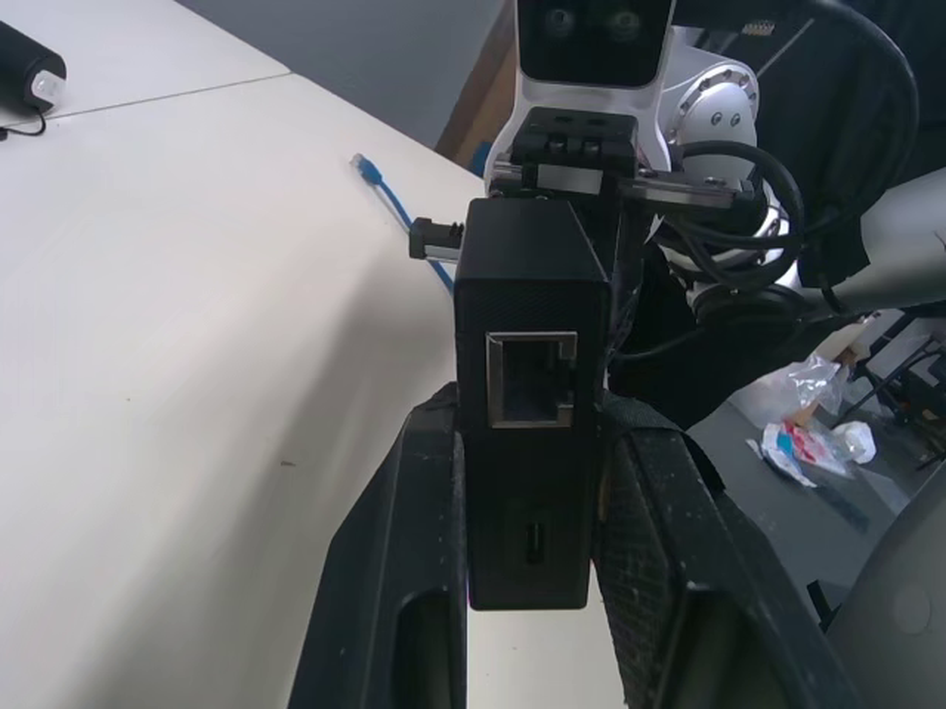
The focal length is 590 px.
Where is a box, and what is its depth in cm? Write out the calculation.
Location: (529, 356)
Opposite edges: (458, 403), (597, 403)
Size in pixels = 597 − 458 = 139 px
Real size ≈ 1.9 cm
Depth = focal length × real size / size in pixels = 590 × 1.9 / 139 = 8.1 cm
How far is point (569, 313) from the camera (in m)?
0.077
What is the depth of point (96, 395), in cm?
20.9
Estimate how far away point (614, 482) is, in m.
0.078
